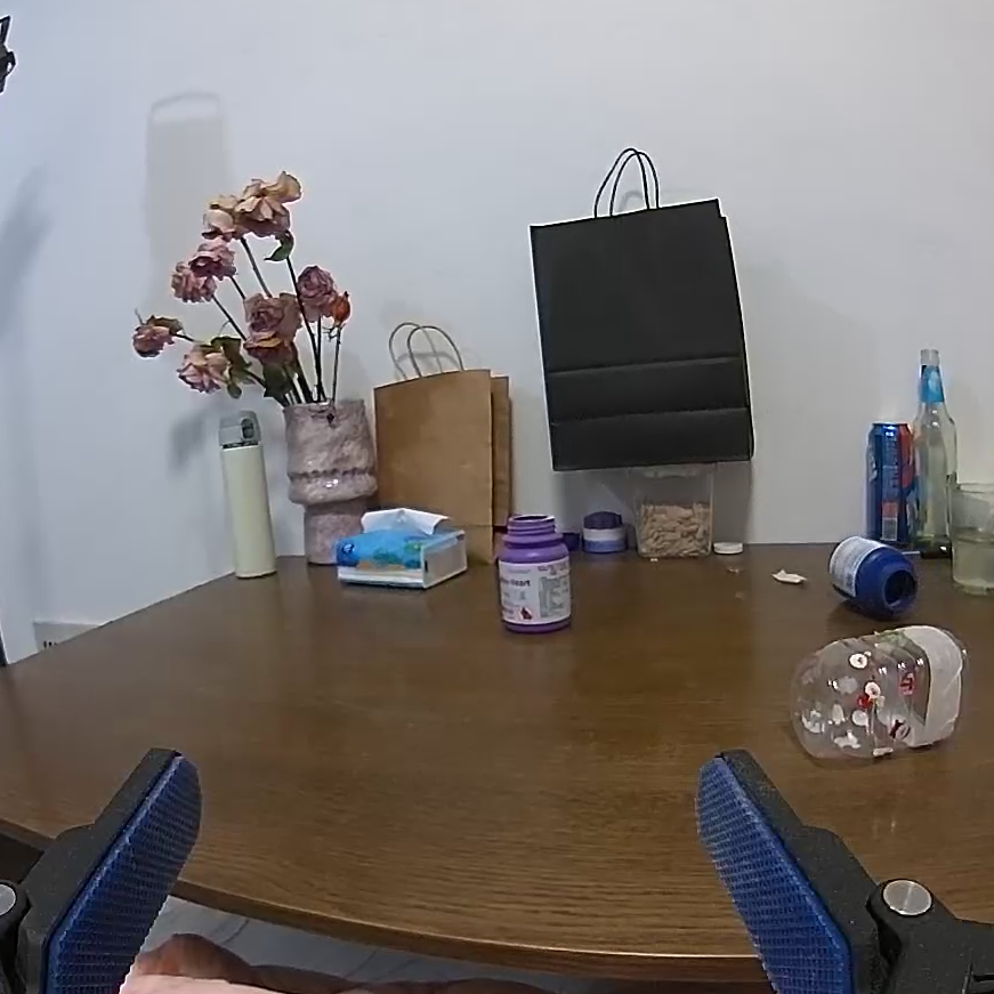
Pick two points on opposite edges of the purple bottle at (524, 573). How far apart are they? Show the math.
Physical span ~ 6.5 cm
Opposite edges: (496, 575), (569, 572)
Apparent span = sqrt((569 - 496)**2 + (575 - 572)**2) = 73 px
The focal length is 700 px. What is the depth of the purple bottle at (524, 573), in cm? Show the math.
Distance from the camera = focal length * physical span / apparent span = 700 * 6.5 / 73 = 62.3 cm
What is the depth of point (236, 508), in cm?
97.3
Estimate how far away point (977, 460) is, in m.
0.789
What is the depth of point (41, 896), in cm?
7.0
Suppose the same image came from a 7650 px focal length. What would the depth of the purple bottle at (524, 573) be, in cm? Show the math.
Distance from the camera = focal length * physical span / apparent span = 7650 * 6.5 / 73 = 681.2 cm
